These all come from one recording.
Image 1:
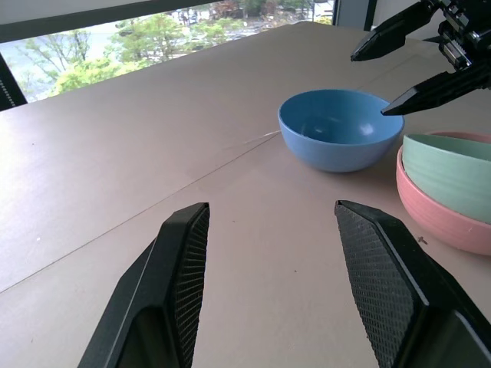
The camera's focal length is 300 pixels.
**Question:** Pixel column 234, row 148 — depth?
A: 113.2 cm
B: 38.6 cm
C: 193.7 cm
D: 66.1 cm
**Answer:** B: 38.6 cm

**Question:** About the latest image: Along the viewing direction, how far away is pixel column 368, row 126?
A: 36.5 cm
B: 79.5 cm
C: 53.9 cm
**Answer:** A: 36.5 cm

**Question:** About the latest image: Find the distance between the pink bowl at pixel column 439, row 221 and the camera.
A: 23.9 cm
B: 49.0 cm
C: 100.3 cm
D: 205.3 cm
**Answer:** A: 23.9 cm

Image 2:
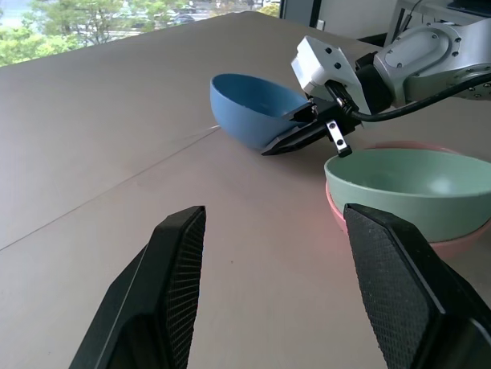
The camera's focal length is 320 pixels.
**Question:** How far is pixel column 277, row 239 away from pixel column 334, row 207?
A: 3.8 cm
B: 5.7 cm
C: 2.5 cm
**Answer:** B: 5.7 cm

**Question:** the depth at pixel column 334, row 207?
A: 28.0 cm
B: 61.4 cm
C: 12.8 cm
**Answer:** A: 28.0 cm

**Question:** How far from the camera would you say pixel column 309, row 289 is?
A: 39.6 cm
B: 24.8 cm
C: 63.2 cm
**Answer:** B: 24.8 cm

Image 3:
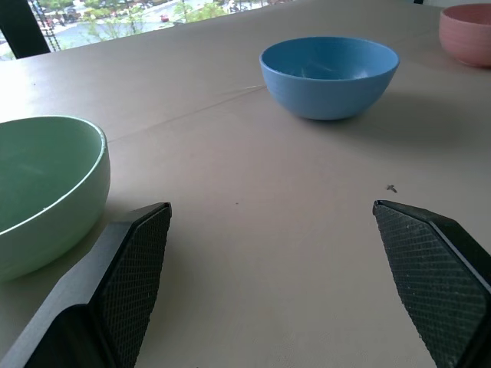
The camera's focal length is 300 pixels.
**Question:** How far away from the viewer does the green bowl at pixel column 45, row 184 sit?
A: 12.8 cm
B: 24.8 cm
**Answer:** B: 24.8 cm

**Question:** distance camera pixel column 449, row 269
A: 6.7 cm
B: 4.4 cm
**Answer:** A: 6.7 cm

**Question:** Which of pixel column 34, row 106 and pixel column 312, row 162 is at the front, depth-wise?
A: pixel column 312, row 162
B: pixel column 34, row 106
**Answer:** A: pixel column 312, row 162

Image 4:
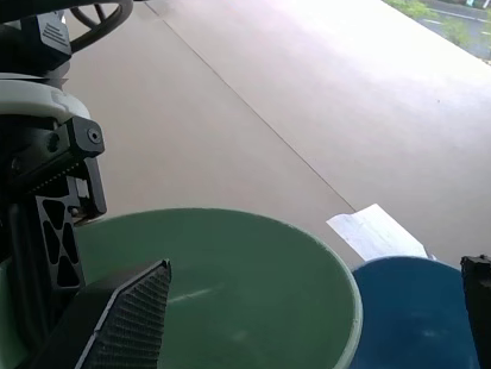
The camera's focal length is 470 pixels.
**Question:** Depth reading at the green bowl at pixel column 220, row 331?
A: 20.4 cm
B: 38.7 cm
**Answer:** A: 20.4 cm

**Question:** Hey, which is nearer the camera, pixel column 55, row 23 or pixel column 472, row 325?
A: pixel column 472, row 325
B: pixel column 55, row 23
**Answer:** A: pixel column 472, row 325

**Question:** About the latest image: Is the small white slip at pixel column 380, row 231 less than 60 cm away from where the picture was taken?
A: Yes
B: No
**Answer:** A: Yes

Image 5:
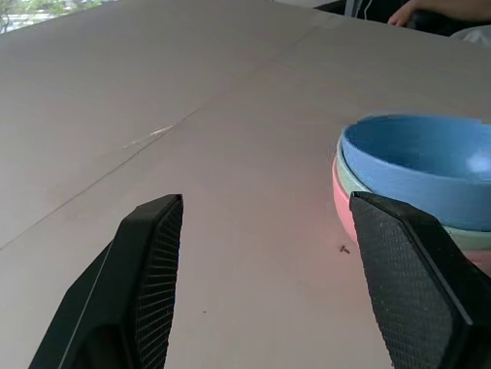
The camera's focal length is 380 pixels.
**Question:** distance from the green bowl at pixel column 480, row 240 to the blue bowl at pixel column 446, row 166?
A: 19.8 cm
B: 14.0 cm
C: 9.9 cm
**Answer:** C: 9.9 cm

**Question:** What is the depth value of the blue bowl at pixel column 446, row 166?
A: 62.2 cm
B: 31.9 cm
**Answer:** B: 31.9 cm

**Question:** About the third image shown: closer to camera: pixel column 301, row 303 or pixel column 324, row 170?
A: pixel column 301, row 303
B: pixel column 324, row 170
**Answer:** A: pixel column 301, row 303

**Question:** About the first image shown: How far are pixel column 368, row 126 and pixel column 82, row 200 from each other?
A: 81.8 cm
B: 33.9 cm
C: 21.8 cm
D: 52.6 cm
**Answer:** B: 33.9 cm

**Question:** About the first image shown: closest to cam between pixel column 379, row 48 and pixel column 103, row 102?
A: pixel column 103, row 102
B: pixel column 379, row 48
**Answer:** B: pixel column 379, row 48

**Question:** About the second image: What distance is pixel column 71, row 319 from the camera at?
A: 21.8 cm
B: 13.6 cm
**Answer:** A: 21.8 cm

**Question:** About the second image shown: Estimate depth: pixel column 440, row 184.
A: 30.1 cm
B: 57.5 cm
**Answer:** A: 30.1 cm

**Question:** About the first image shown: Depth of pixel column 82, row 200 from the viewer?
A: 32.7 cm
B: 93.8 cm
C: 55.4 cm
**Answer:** A: 32.7 cm

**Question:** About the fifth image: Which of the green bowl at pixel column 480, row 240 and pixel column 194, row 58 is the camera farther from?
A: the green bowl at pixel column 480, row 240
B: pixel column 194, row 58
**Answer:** B: pixel column 194, row 58

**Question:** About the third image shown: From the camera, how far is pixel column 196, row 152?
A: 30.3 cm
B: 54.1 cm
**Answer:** A: 30.3 cm

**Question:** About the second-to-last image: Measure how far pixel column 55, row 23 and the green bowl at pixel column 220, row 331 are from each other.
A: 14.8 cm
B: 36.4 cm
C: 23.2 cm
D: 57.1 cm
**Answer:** A: 14.8 cm

